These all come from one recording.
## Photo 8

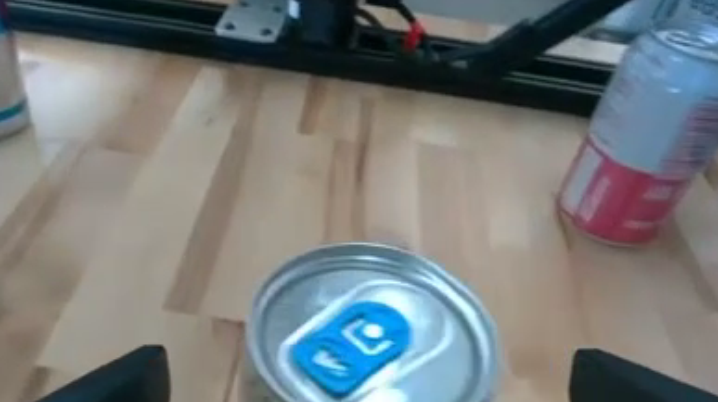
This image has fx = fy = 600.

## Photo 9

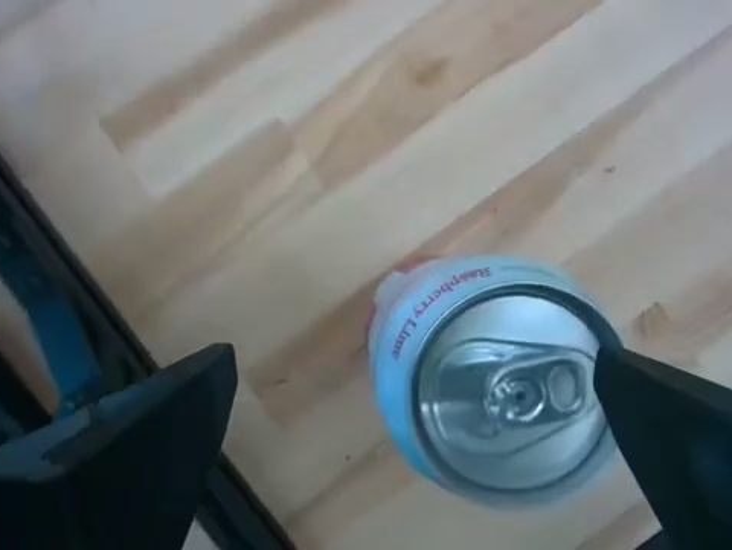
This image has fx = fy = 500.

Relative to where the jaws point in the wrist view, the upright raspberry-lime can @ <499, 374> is 10 millimetres down.
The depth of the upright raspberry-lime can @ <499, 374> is 124 millimetres.
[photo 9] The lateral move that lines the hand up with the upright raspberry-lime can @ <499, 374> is 22 millimetres right.
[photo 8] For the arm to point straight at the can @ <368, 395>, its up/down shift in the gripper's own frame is 5 millimetres down.
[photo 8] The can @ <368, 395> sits 112 millimetres from the camera.
